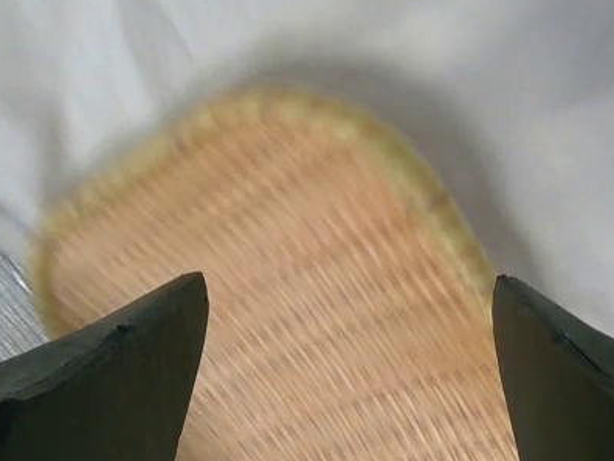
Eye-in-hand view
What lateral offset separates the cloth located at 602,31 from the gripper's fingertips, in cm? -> Something like 7.0 cm right.
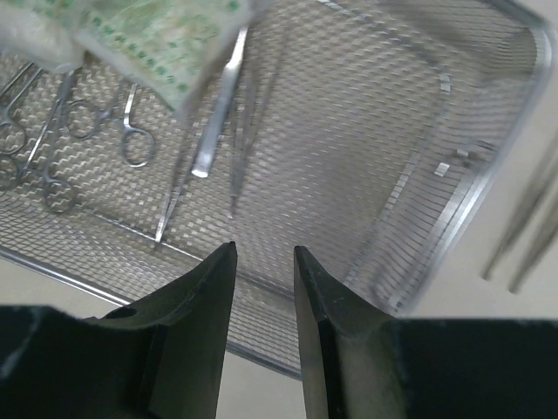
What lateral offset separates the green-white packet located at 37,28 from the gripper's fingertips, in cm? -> Something like 15.2 cm left.
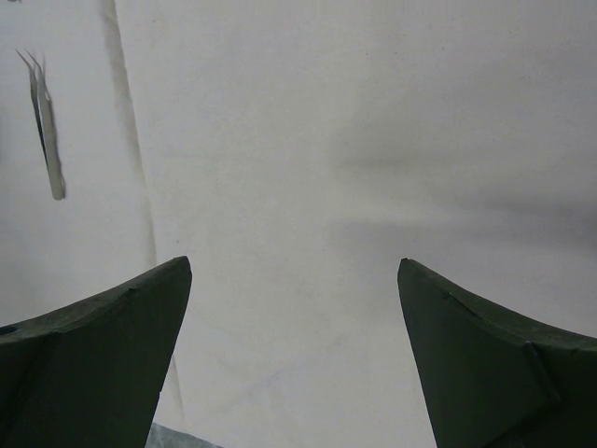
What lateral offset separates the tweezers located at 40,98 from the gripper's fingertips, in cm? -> Something like 21.5 cm left.
